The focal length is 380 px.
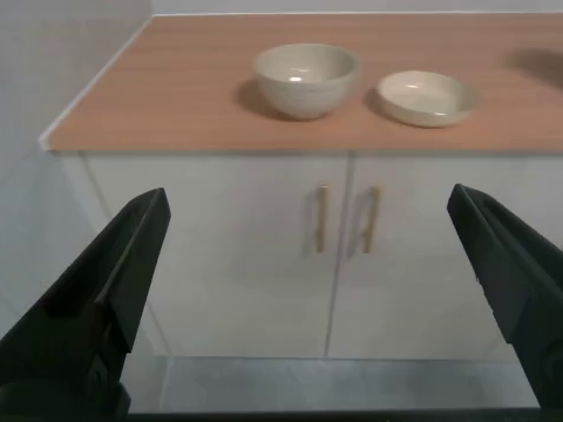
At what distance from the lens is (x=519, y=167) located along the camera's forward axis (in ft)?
1.746

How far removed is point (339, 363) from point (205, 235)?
2.053 ft

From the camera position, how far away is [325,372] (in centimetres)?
102.1

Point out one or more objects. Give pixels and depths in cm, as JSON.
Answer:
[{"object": "cabinet doors", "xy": [259, 258], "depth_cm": 66.2}]

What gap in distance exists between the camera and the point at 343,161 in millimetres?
524

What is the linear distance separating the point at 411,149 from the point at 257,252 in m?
0.303

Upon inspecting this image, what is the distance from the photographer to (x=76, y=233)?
22.47 inches

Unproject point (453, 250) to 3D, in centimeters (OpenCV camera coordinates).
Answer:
(29.5, 6.7, 64.9)

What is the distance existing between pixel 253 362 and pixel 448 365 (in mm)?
524

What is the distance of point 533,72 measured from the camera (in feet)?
2.224

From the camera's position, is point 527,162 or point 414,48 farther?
point 414,48

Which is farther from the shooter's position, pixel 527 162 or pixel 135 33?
pixel 135 33

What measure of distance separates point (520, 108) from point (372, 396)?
0.764m

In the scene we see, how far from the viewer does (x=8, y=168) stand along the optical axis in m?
0.439

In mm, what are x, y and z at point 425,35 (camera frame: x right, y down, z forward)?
(300, -366, 793)

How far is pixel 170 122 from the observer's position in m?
0.514

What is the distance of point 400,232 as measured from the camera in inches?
24.47
